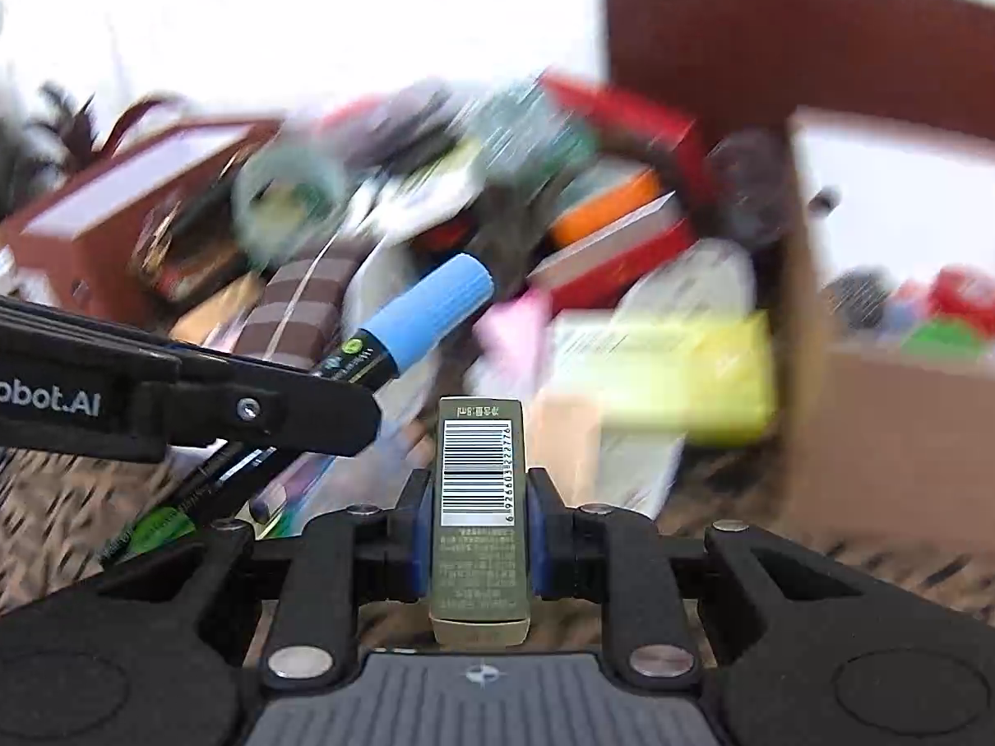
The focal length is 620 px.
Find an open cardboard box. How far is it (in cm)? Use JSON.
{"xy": [960, 452], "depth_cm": 20.5}
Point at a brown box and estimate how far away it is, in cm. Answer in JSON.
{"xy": [89, 247], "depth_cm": 43.5}
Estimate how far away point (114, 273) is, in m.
0.464
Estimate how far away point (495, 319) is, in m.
0.360
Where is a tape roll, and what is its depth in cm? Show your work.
Location: (294, 197)
Edges: (236, 239), (337, 159)
Size in the image = √((337 - 236)² + (239 - 159)²) = 129 px
Actual size ≈ 10.5 cm
Distance from the camera = focal length × actual size / size in the image = 620 × 10.5 / 129 = 50.5 cm
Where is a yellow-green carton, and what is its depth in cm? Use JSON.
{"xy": [681, 378], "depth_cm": 31.2}
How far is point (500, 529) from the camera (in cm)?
11.3
